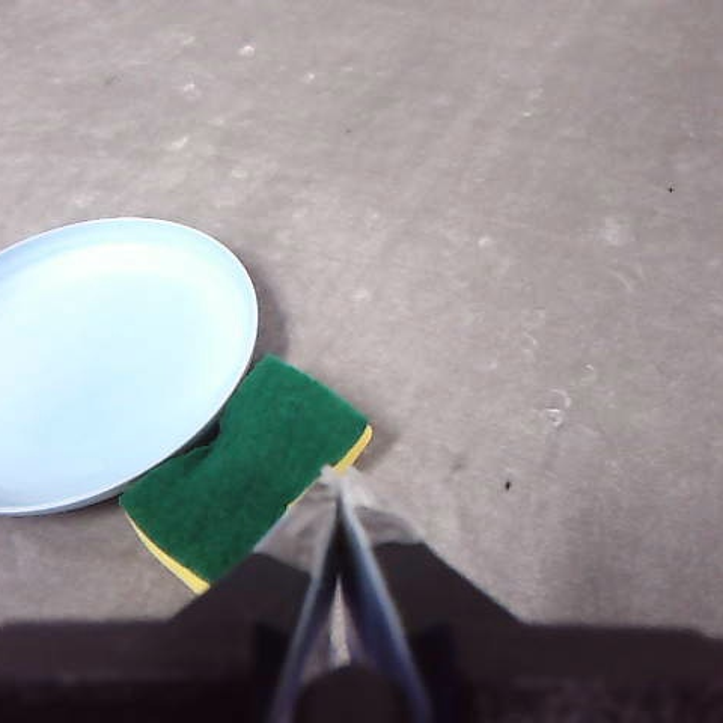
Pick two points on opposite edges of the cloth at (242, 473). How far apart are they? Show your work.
Physical size ≈ 10.3 cm
Endpoints: (155, 557), (330, 389)
Apparent size = √((330 - 155)² + (557 - 389)²) = 243 px
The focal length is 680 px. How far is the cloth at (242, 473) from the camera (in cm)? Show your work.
Depth = focal length · physical size / apparent size = 680 · 10.3 / 243 = 28.8 cm
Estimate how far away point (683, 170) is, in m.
0.43
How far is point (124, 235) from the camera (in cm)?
42.0
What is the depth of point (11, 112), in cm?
57.2
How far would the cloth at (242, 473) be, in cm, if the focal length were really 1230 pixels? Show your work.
Depth = focal length · physical size / apparent size = 1230 · 10.3 / 243 = 52.1 cm
